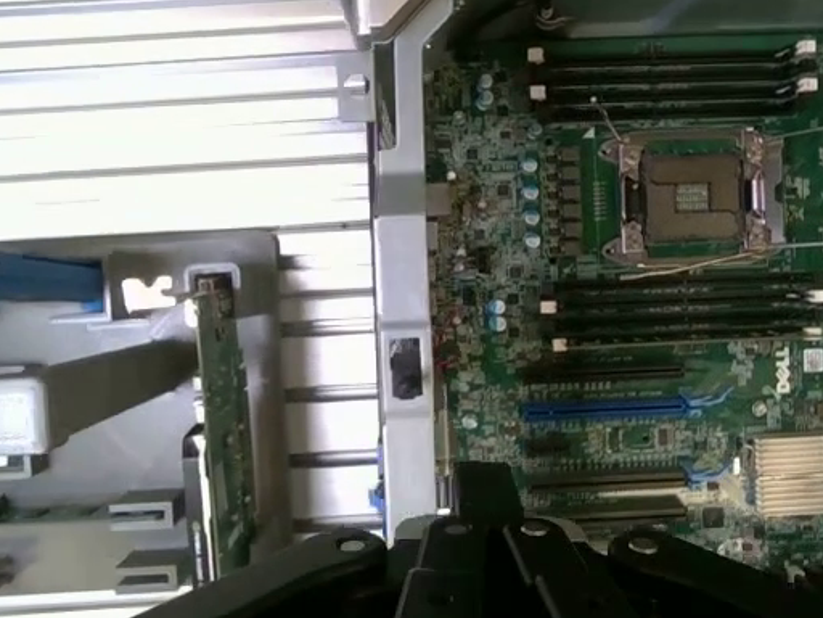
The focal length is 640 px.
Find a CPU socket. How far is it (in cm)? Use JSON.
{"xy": [696, 187], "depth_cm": 35.2}
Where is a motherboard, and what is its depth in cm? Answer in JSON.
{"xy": [685, 243], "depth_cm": 35.2}
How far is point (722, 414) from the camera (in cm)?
35.5
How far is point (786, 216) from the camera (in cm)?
35.3
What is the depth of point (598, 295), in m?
0.352
